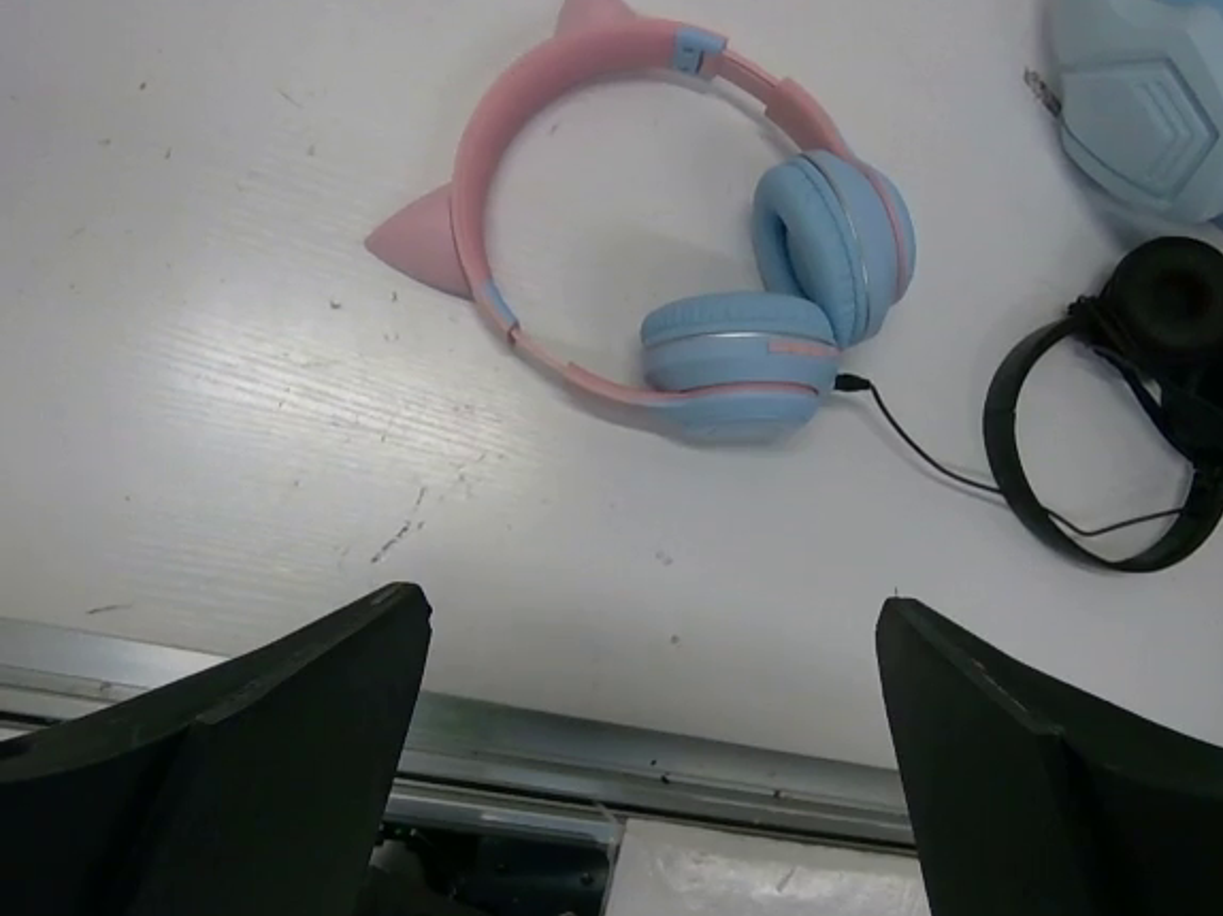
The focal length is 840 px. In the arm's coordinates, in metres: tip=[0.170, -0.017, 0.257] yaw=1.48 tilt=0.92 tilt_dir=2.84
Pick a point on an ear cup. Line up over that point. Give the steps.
Ear cup: pixel (825, 243)
Where the gripper would land: (527, 551)
Gap right in the image ~ 0.117 m
Gap up in the image ~ 0.133 m
Image right, in the arm's axes = (cos(yaw), sin(yaw)) = (cos(1.48), sin(1.48)) = (0.091, 0.996)
Image up, in the arm's axes = (-sin(yaw), cos(yaw)) = (-0.996, 0.091)
Move = gap right * image right + gap up * image up = 0.117 * (0.091, 0.996) + 0.133 * (-0.996, 0.091) = (-0.122, 0.129) m
Goal = tip + move = (0.170, -0.017) + (-0.122, 0.129) = (0.048, 0.112) m
Distance to move = sqrt((-0.122)**2 + 0.129**2) = 0.178 m
Lined up before moving (within 0.02 m)? 0.178 >= 0.02, so no
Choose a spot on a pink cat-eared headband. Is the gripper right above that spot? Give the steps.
Pink cat-eared headband: pixel (433, 239)
Where the gripper would land: (527, 551)
Gap right in the image ~ -0.045 m
Gap up in the image ~ 0.142 m
Image right, in the arm's axes = (cos(yaw), sin(yaw)) = (cos(1.48), sin(1.48)) = (0.091, 0.996)
Image up, in the arm's axes = (-sin(yaw), cos(yaw)) = (-0.996, 0.091)
Move = gap right * image right + gap up * image up = -0.045 * (0.091, 0.996) + 0.142 * (-0.996, 0.091) = (-0.146, -0.032) m
Goal = tip + move = (0.170, -0.017) + (-0.146, -0.032) = (0.024, -0.049) m
Distance to move = sqrt((-0.146)**2 + (-0.032)**2) = 0.149 m
Lined up (within 0.02 m)? 0.149 >= 0.02, so no
